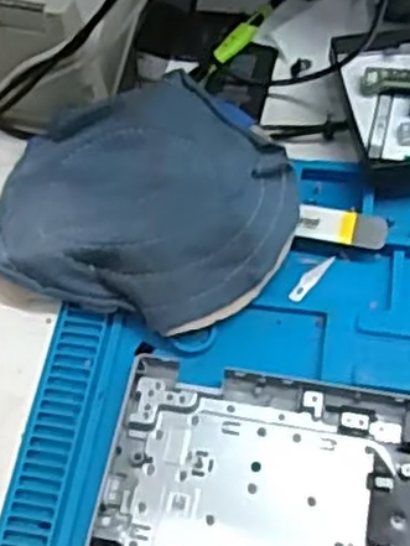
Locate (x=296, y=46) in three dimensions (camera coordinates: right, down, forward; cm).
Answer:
(5.7, -14.1, 53.5)

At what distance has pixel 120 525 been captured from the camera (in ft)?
1.22

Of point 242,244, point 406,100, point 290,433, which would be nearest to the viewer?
point 290,433

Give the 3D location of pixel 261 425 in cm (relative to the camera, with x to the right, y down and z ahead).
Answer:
(2.7, 7.2, 39.6)

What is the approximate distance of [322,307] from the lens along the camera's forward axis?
43.1 centimetres

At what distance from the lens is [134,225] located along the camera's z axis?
44.3cm

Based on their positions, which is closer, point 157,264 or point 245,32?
point 157,264

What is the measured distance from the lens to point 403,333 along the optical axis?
1.376 feet

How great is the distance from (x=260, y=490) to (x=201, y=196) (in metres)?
0.16

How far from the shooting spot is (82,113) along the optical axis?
478 millimetres

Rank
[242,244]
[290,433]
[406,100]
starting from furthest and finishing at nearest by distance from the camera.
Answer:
1. [406,100]
2. [242,244]
3. [290,433]

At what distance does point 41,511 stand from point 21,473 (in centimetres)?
2.2

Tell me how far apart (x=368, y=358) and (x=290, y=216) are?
3.35 inches

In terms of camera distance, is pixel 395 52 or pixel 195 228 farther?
pixel 395 52

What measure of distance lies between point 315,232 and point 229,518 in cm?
15.5

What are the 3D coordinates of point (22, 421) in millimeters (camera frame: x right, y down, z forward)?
(-90, 73, 409)

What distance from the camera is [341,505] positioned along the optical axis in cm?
37.4

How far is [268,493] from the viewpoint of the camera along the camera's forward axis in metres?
0.38

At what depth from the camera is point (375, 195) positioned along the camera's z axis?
0.47 m

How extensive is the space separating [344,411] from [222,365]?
6.2cm

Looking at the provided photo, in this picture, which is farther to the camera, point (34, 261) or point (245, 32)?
point (245, 32)

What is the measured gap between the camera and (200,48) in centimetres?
54.7

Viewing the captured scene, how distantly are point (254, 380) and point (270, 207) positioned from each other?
0.10m
